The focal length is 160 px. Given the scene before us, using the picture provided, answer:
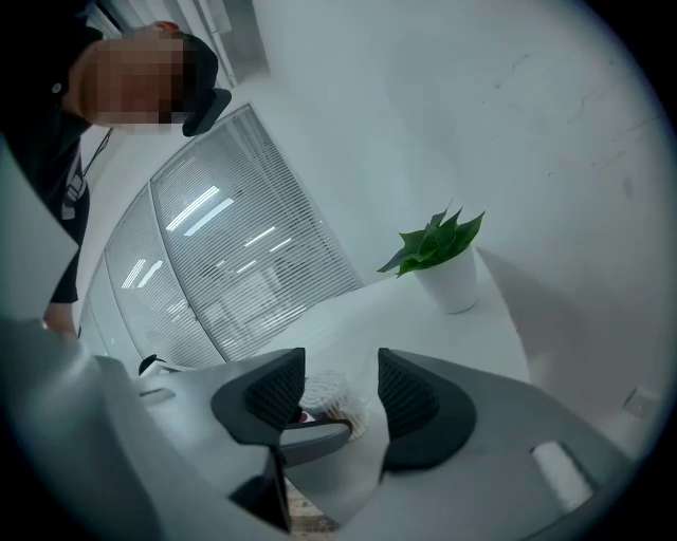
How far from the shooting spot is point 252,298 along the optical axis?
96.1cm

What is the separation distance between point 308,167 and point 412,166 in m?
0.694

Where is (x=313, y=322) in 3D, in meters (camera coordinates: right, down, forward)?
(-0.103, 0.234, 0.645)

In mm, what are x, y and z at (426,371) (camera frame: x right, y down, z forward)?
(43, 51, 64)

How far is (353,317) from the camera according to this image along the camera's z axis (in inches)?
18.99

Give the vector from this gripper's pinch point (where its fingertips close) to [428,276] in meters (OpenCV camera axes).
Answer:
(0.148, -0.039, 0.123)

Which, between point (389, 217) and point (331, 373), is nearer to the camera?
point (331, 373)

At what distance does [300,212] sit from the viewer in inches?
38.37

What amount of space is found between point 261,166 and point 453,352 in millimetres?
1309

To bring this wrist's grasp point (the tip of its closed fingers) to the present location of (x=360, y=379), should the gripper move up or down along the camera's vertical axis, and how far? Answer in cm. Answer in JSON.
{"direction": "down", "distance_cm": 12.9}

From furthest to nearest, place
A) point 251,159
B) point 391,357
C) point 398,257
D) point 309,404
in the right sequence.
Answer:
point 251,159
point 398,257
point 309,404
point 391,357

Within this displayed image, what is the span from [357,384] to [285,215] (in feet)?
3.216

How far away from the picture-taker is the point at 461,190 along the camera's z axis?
37.0 centimetres

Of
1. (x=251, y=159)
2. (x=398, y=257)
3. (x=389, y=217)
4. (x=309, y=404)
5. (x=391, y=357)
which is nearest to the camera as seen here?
(x=391, y=357)

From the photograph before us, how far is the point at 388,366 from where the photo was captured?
0.284 ft

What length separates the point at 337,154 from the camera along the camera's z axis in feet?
2.554

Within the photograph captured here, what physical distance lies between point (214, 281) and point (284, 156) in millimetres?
987

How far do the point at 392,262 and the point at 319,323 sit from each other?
1.363 ft

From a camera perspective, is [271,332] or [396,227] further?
[271,332]

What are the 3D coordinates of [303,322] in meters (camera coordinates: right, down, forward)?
(-0.167, 0.266, 0.729)

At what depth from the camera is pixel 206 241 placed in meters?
0.913

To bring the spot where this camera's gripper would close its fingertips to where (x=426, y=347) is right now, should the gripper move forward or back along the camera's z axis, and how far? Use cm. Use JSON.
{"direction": "forward", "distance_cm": 10.8}

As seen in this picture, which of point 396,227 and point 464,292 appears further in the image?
point 396,227

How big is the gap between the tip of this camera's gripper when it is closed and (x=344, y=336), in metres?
0.322

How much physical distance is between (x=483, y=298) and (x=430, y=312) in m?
0.104

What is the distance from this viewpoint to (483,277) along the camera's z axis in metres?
0.264

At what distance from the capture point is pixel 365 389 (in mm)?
200
